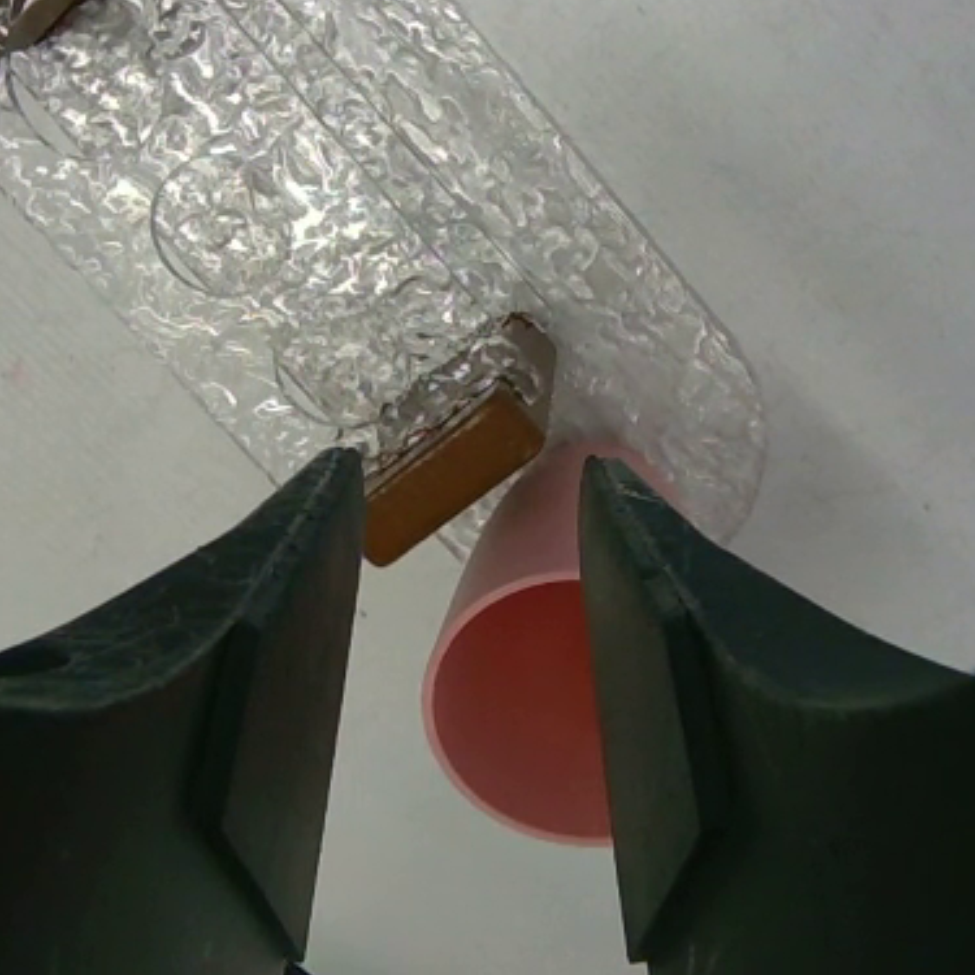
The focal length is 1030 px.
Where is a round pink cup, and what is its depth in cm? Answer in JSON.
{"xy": [510, 718], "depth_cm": 27.2}
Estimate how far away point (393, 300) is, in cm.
32.2
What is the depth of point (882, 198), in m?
0.304
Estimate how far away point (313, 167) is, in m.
0.313
